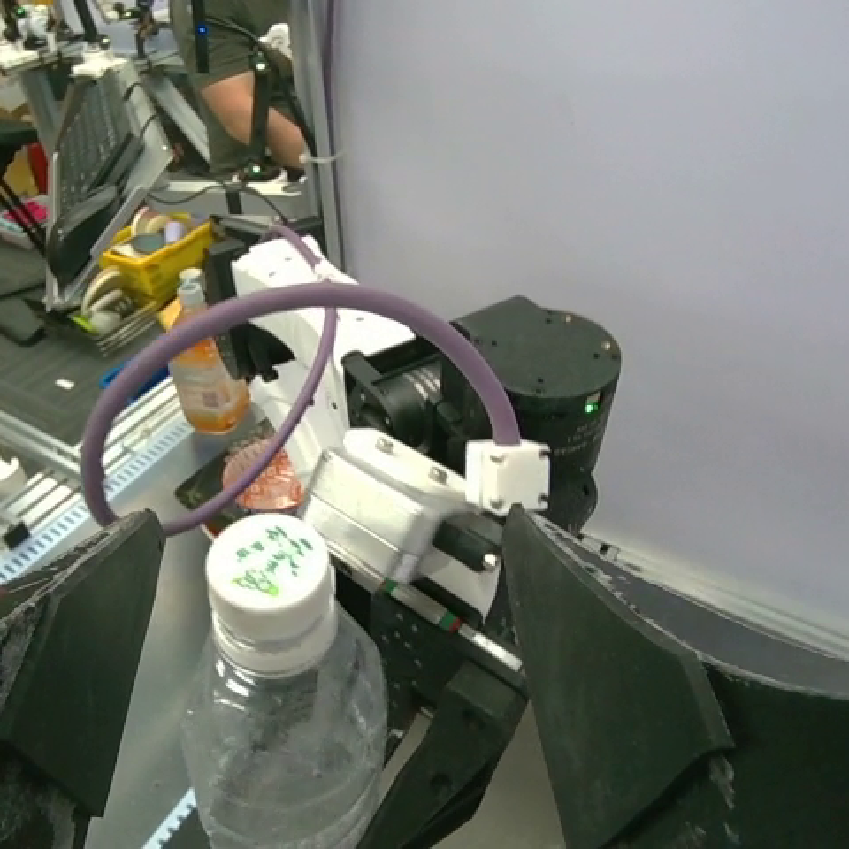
If a level laser beam moves upward across the image from its bottom, which of the white cap at column 269, row 570 or the bottle at column 285, row 729 does it cross first? the bottle
If the left half of the photo were blacked out, could you still see the white cap at column 269, row 570? no
Is the bottle at column 285, row 729 most distant from the right or left edge of the photo? right
